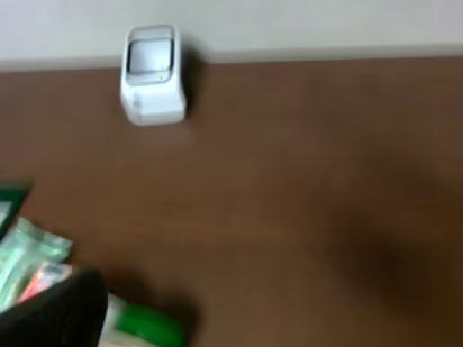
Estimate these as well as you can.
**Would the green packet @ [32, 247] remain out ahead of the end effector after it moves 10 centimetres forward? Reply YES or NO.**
YES.

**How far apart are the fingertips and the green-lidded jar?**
28.0 centimetres from the fingertips.

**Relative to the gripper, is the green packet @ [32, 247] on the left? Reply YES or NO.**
YES.

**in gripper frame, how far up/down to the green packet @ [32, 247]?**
It's 19.4 centimetres down in the gripper's frame.

